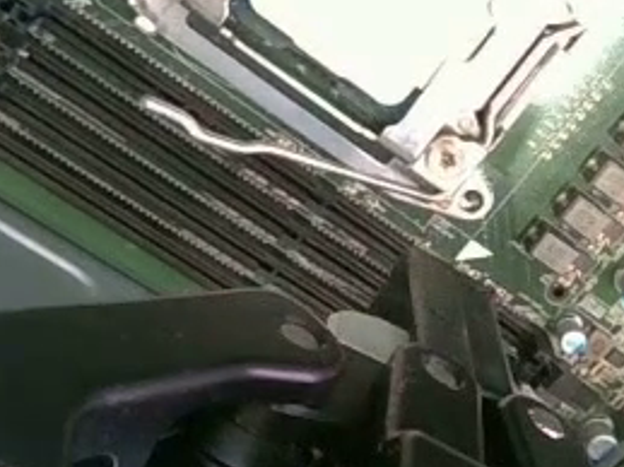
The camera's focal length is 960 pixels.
**What's the range from the camera to point [369, 123]? Report lengths in centimeters.**
21.4

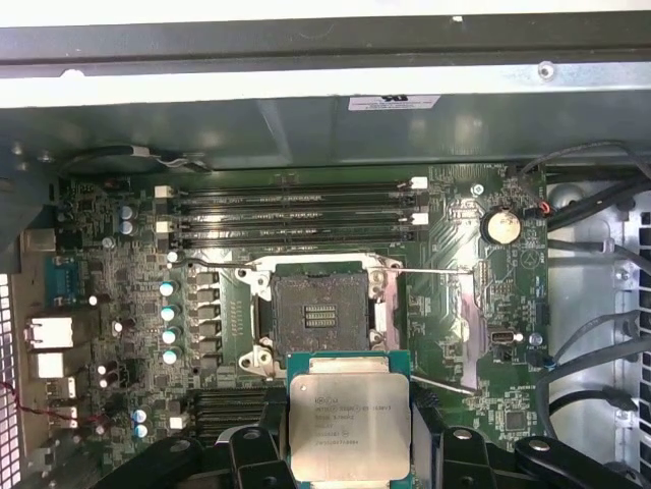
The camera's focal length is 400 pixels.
**What's the range from the camera to the empty socket at [320, 311]? Report lengths in centimeters.**
24.8

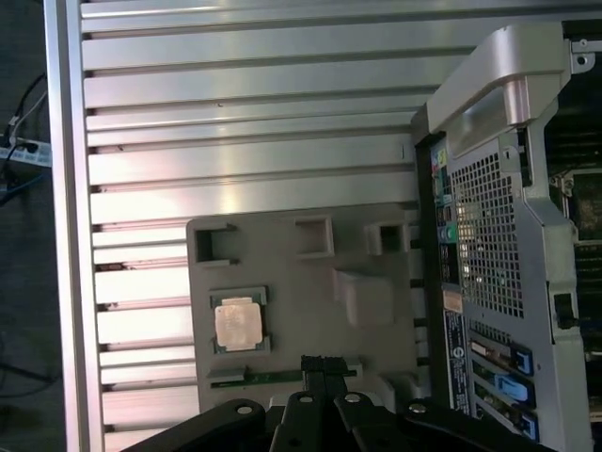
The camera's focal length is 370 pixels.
**What's the range from the camera to the grey tray at [282, 273]? Report lengths in centimeters.**
36.8

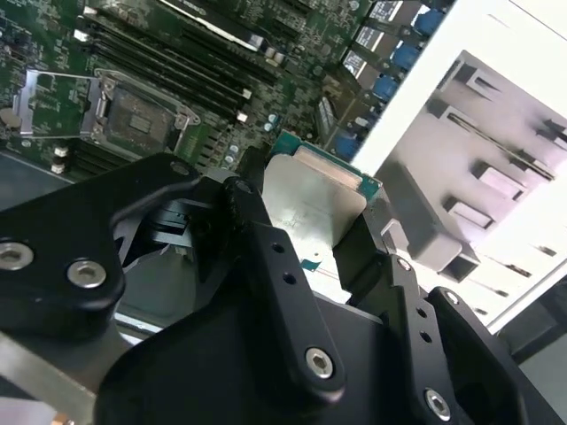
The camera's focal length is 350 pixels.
**What's the range from the camera to the cpu at [312, 197]? Report lengths in centimeters.**
13.7

